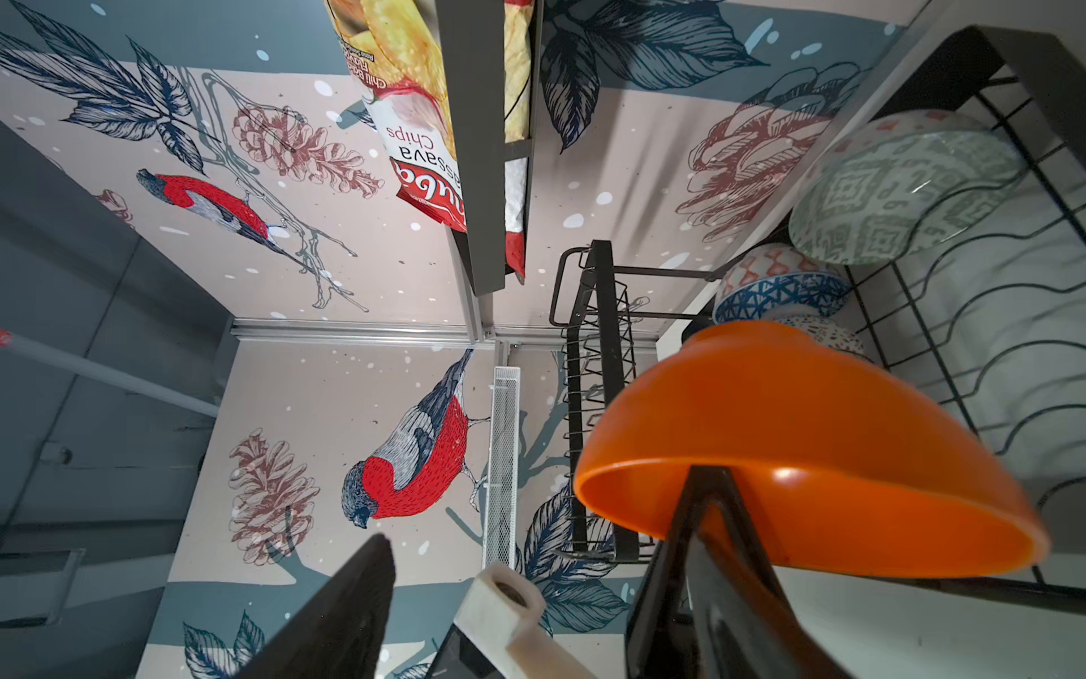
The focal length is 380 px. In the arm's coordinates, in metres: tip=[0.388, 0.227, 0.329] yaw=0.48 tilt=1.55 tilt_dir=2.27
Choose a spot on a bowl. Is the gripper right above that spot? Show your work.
Bowl: at (775, 276)
Where the gripper would land: (996, 579)
Error right in the picture ~ -0.056 m
Error up in the picture ~ 0.252 m
Picture right, in the arm's axes = (cos(yaw), sin(yaw)) = (cos(0.48), sin(0.48)) = (0.887, 0.462)
Picture up, in the arm's axes = (-sin(yaw), cos(yaw)) = (-0.462, 0.887)
Move = error right * picture right + error up * picture up = -0.056 * (0.887, 0.462) + 0.252 * (-0.462, 0.887) = (-0.166, 0.198) m
Target = tip + move = (0.388, 0.227) + (-0.166, 0.198) = (0.222, 0.425) m
Length of the move = sqrt((-0.166)**2 + 0.198**2) = 0.258 m
Lined up (within 0.02 m)? 0.258 >= 0.02, so no
